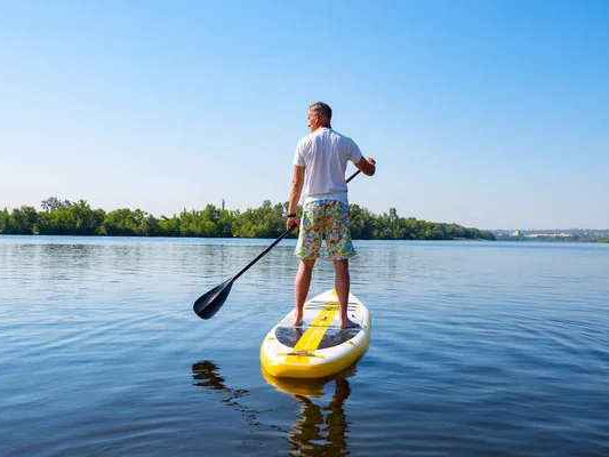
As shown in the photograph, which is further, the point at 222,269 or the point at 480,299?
the point at 222,269

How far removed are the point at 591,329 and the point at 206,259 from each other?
66.7 feet

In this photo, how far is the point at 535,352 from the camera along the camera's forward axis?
5.86 m

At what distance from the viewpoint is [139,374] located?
4757 millimetres

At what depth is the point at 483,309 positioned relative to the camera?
9.44 metres

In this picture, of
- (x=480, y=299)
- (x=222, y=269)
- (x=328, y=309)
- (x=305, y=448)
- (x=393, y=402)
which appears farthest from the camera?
(x=222, y=269)

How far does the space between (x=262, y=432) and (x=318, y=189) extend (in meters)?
2.89

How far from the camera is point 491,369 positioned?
5037 millimetres

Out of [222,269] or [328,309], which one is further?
[222,269]

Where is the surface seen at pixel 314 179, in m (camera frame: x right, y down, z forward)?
(0.11, -0.53, 5.65)

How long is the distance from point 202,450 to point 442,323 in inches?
212

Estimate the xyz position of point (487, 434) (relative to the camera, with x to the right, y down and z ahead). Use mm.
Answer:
(1175, 1326, 3332)

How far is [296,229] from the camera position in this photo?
20.4ft

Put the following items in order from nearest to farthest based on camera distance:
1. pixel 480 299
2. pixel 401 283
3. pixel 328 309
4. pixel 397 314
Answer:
pixel 328 309
pixel 397 314
pixel 480 299
pixel 401 283

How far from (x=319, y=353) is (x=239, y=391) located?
883 millimetres

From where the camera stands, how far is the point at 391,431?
3.40 metres

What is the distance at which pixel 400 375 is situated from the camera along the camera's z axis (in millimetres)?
4784

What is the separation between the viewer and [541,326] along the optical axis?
7.63 m

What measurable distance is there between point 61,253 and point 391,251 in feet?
82.0

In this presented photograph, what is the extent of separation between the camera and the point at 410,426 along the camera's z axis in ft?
11.4

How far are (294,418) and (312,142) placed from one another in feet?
9.93

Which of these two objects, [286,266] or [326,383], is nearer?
[326,383]

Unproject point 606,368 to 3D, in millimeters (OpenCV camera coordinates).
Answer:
(2974, 1380, 5100)
